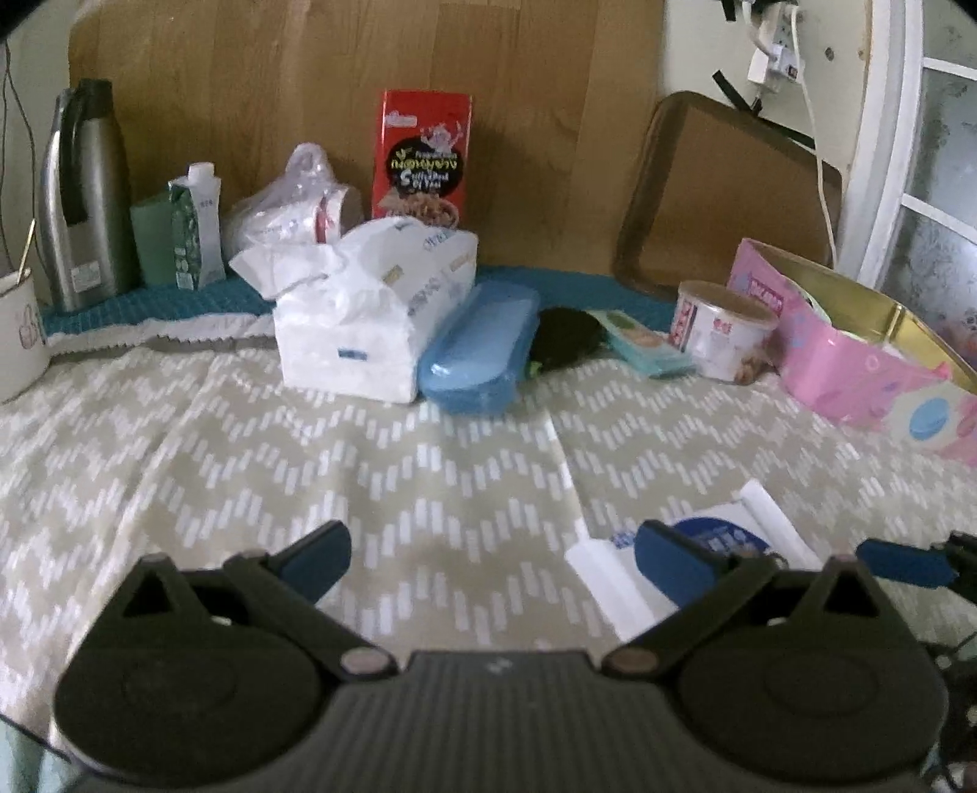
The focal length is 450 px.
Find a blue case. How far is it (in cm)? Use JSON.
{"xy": [473, 367], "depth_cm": 22.7}
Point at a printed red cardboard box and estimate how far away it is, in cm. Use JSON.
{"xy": [425, 127], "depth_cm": 33.4}
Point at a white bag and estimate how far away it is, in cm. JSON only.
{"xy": [361, 307], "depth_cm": 21.2}
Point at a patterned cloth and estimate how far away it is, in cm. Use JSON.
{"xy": [191, 455], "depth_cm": 18.3}
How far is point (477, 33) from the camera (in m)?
0.35
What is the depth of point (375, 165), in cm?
34.7
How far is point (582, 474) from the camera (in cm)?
21.4
